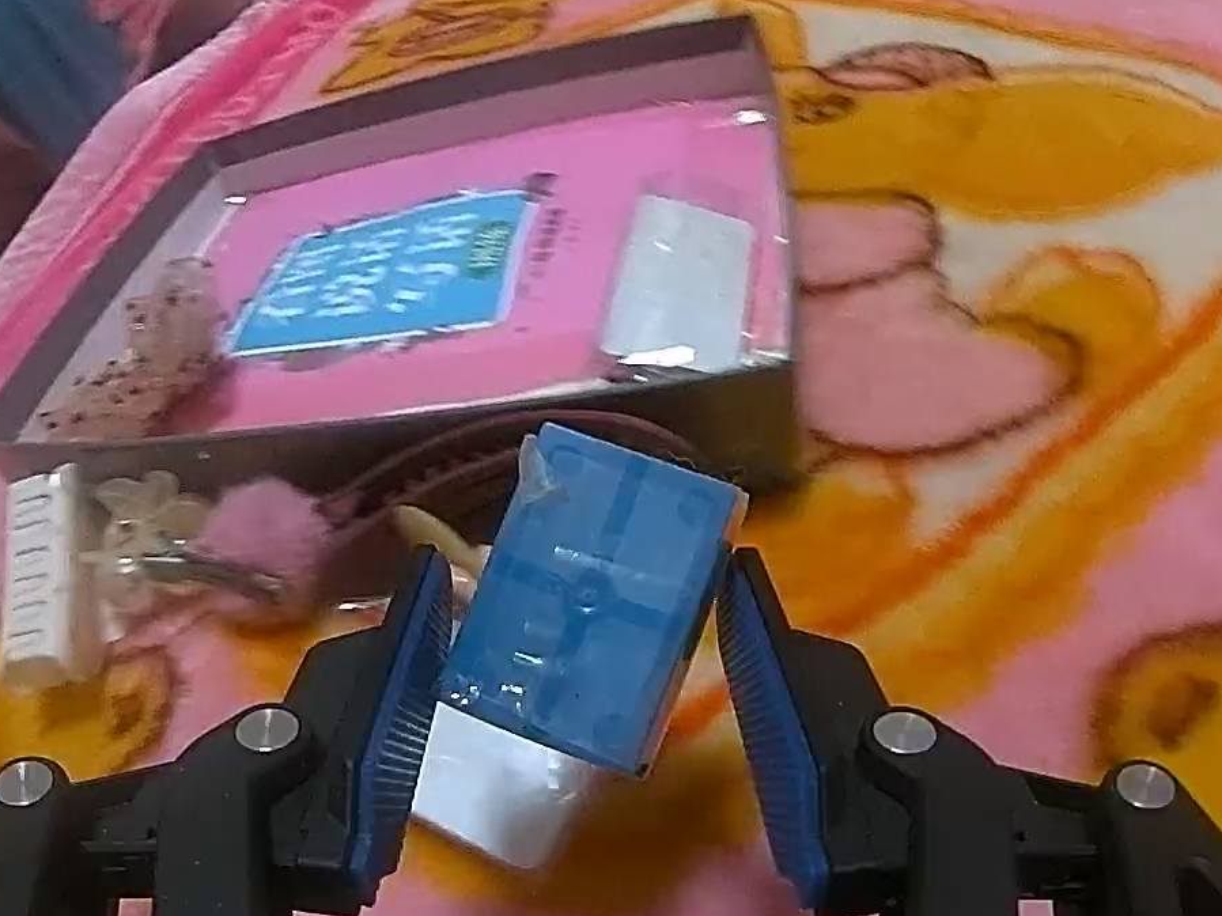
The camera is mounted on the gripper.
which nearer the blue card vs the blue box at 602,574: blue box
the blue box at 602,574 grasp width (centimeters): 3.0
